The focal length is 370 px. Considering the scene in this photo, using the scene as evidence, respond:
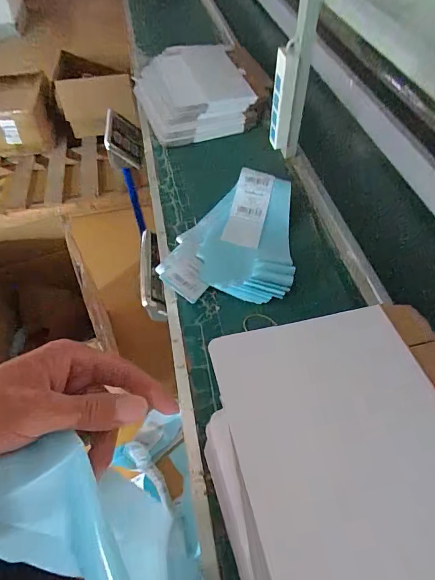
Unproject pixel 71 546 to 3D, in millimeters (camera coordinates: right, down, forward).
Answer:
(-94, 165, 240)

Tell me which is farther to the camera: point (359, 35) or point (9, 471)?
point (359, 35)

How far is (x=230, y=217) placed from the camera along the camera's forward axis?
847 mm

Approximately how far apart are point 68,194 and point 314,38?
1648 millimetres

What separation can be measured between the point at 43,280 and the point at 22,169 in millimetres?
977

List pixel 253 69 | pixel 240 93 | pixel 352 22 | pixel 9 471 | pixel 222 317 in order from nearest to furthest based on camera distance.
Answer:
1. pixel 9 471
2. pixel 222 317
3. pixel 352 22
4. pixel 240 93
5. pixel 253 69

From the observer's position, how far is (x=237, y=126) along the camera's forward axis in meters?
1.089

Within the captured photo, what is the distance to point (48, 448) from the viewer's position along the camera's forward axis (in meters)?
0.228

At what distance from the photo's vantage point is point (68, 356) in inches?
10.18

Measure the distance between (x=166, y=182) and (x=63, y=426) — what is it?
82.0 centimetres

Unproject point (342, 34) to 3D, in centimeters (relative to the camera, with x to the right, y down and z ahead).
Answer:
(28.0, -57.1, 83.5)

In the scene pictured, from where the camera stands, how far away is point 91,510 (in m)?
0.233

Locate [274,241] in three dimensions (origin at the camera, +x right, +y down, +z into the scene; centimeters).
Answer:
(12.6, -10.8, 83.0)

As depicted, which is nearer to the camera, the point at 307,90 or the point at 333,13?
the point at 333,13

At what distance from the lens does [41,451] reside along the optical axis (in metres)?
0.228

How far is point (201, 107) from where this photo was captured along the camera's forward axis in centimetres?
108.4

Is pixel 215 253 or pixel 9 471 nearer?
pixel 9 471

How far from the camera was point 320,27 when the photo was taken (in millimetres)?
804

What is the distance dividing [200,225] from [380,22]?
597mm

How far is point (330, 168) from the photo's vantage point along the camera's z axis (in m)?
0.928

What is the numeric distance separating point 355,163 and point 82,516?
2.921ft

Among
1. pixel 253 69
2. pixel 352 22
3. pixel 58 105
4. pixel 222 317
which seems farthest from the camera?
pixel 58 105

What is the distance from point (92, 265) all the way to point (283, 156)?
1.338 m
